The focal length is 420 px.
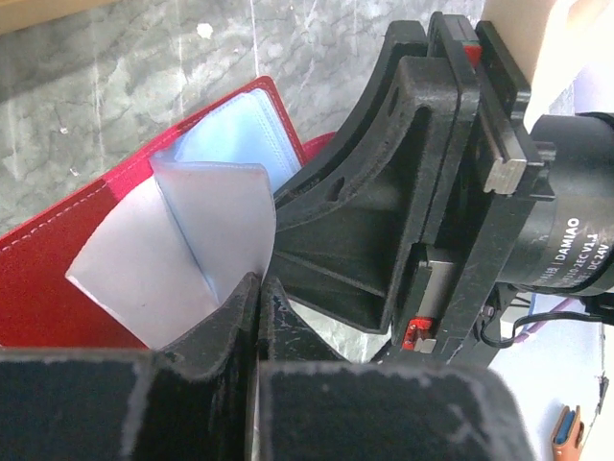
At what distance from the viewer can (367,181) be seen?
119 mm

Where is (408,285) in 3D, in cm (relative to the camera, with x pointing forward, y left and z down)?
(13.7, -3.3, 1.8)

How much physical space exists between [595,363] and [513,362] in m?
0.371

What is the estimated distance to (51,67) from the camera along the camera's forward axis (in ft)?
0.460

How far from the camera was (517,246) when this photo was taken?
0.127 meters

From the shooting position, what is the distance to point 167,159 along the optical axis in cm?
16.7

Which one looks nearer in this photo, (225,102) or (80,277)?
(80,277)

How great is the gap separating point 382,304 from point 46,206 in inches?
5.16

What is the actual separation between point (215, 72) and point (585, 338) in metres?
0.720

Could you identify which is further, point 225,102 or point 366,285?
point 225,102

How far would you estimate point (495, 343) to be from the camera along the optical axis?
402 millimetres

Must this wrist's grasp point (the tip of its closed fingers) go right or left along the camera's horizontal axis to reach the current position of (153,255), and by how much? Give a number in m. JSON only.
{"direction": "left", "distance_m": 0.047}

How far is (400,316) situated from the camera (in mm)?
147

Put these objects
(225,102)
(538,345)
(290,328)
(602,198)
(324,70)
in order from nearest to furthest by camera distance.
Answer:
(290,328) → (602,198) → (225,102) → (324,70) → (538,345)

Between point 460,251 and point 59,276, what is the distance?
0.137 metres

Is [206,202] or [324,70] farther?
[324,70]

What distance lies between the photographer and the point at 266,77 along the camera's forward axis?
20.4 cm

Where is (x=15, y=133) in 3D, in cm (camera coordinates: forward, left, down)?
(13.5, 10.0, -3.3)

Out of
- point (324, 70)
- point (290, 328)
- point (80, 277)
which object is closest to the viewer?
point (290, 328)

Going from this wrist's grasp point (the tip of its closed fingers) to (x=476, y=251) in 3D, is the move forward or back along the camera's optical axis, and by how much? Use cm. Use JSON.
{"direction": "back", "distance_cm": 3.3}

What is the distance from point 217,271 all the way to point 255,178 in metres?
0.054

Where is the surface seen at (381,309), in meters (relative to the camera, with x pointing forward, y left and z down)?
(0.165, -0.029, 0.031)

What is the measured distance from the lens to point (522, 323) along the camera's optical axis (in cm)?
43.6

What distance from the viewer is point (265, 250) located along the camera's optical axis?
0.145 meters

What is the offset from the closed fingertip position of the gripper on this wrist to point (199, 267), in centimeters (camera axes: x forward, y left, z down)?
(3.1, 3.1, -0.2)

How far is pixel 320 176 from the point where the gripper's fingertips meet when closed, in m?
0.044

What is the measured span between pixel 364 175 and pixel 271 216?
3.4 centimetres
